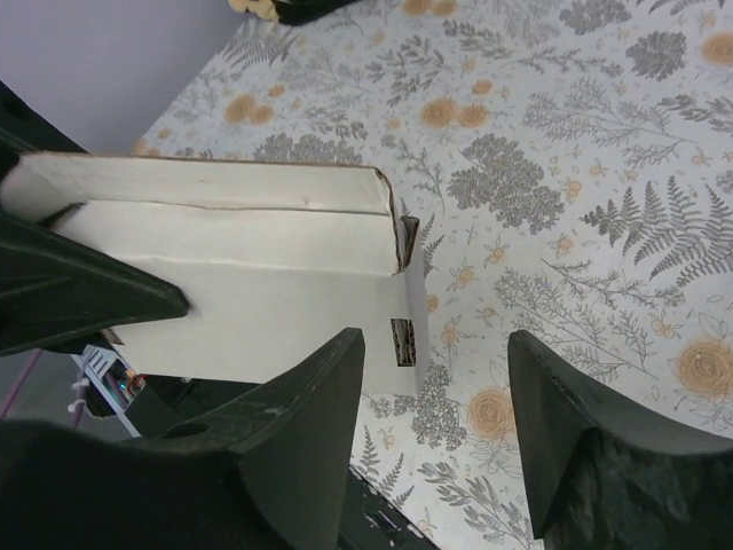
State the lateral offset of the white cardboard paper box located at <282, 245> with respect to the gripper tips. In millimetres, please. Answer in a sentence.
The side-to-side move that centers the gripper on the white cardboard paper box located at <282, 245> is 50mm left.
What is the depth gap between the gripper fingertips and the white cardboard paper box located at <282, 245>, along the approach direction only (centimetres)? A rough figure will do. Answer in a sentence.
The white cardboard paper box located at <282, 245> lies ahead of the gripper tips, along the gripper axis, by 3cm.
